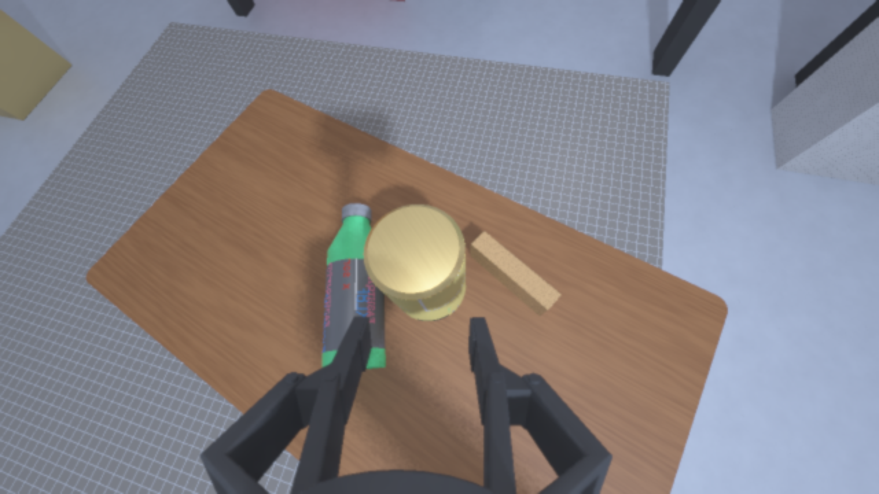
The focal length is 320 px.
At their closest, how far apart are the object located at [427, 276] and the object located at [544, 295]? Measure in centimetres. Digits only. 1.5
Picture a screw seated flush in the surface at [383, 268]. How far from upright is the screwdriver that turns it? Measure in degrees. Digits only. 0
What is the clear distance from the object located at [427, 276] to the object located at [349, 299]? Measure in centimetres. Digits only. 0.5
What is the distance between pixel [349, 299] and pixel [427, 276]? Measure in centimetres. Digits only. 9.3
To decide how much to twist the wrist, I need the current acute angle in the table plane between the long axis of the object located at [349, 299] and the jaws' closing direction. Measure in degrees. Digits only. 85
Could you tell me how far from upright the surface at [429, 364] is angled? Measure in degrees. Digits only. 90
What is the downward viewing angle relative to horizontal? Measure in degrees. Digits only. 68
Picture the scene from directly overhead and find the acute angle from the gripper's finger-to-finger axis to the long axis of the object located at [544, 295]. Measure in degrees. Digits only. 44
